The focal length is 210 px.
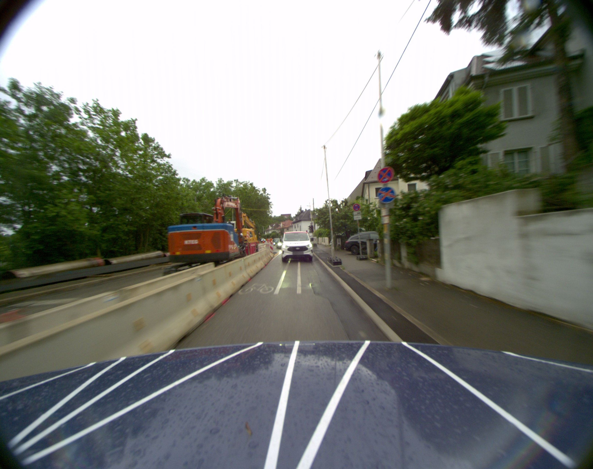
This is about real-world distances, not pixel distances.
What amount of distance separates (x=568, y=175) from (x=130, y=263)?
1891 centimetres

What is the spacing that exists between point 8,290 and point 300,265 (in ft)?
35.7

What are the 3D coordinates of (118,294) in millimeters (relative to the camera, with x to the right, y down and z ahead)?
(-5996, 1920, 6967)

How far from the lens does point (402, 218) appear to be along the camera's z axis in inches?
262

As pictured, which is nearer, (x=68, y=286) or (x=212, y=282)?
(x=212, y=282)

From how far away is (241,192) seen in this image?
1798 inches

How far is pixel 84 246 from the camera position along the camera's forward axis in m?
12.2

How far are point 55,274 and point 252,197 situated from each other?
47.5m

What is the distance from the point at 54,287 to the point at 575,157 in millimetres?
17816

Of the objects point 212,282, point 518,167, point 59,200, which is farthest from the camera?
point 59,200

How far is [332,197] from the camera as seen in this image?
2022cm

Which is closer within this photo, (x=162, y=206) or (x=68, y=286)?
(x=68, y=286)

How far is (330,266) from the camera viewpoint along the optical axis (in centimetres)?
1040

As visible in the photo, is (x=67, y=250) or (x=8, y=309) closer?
(x=8, y=309)

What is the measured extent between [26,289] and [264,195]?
4763 cm

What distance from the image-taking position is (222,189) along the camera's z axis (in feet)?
117

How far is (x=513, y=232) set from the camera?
351 cm

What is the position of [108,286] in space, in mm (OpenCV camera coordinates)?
(-7783, 2043, 8565)

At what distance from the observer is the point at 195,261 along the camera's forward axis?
7111 mm

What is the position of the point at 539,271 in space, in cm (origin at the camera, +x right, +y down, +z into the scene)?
(365, 53, 315)

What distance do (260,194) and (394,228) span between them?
160ft

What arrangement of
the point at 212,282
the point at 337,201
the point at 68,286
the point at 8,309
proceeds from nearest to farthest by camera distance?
the point at 212,282 → the point at 8,309 → the point at 68,286 → the point at 337,201

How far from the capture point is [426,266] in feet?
20.0
